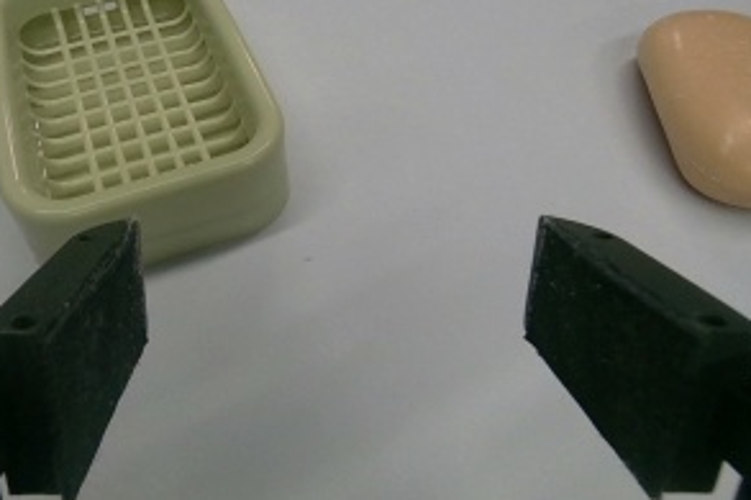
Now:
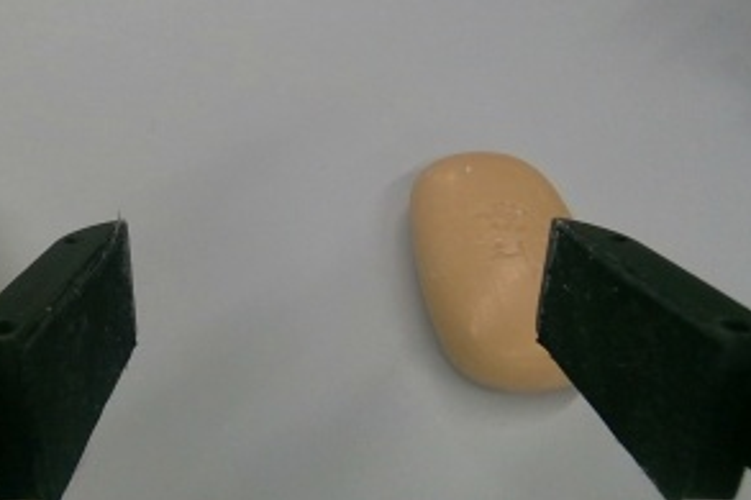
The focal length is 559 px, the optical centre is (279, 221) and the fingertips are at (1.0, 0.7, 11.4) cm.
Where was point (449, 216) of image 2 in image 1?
[691, 53]
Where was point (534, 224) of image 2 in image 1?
out of view
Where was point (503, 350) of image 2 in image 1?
out of view
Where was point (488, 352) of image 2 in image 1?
[737, 164]
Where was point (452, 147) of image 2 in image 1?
[673, 7]
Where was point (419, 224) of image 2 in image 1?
[654, 62]
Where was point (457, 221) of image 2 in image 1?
[701, 56]
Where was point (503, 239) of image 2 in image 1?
out of view
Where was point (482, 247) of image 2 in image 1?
[733, 74]
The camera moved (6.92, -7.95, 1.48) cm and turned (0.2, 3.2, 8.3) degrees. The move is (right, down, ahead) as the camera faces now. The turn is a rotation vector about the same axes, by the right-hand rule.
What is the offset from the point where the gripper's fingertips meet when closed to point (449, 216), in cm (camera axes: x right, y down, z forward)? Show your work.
In image 1: (691, 53)
Lens distortion: small
Corrected for the turn = (691, 53) rotated by (-0.2, -3.2, -8.3) degrees = (617, 8)
Shift in y = 8 − 216 = -208 px
Pixels from centre = 8 − 221 = -213 px
Depth = (focal length × move down − pixels from centre × move ahead) / shift = (559 × (-7.95) − (-213) × 1.48) / (-208) = (-4444.05 − (-315.24)) / (-208) = -4128.81 / (-208) = 19.9 cm
Right of the camera = (x − centre x) × depth / focal length = (449 − 279) × 19.9 / 559 = 6.1 cm
Down from the camera = (y − centre y) × depth / focal length = (216 − 221) × 19.9 / 559 = -0.2 cm
Offset = (right, down, depth) − fingertips = (6.1, -0.2, 19.9) − (1.0, 0.7, 11.4) = (5.1, -0.9, 8.5) cm
Between the fingers? no
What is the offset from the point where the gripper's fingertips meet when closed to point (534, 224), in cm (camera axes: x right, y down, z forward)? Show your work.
In image 1: out of view, so can't triangulate
Depth by eye ≈ 18.7 cm
Right of the camera = (x − centre x) × depth / focal length = (534 − 279) × 18.7 / 559 = 8.5 cm
Down from the camera = (y − centre y) × depth / focal length = (224 − 221) × 18.7 / 559 = 0.1 cm
Offset = (right, down, depth) − fingertips = (8.5, 0.1, 18.7) − (1.0, 0.7, 11.4) = (7.5, -0.6, 7.3) cm
Between the fingers? no
